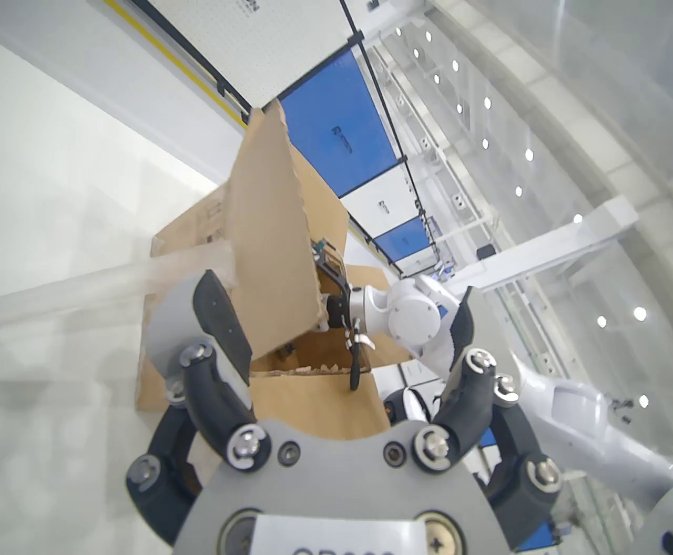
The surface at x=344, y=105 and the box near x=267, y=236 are 258.9 cm apart.
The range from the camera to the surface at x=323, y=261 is 37.3 cm.
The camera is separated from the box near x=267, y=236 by 20.2 cm.
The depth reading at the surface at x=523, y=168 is 555.2 cm.
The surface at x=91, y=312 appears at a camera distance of 25.9 cm.
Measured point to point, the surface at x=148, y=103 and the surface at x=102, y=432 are 171.5 cm apart.
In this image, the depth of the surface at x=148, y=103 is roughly 127.3 cm.
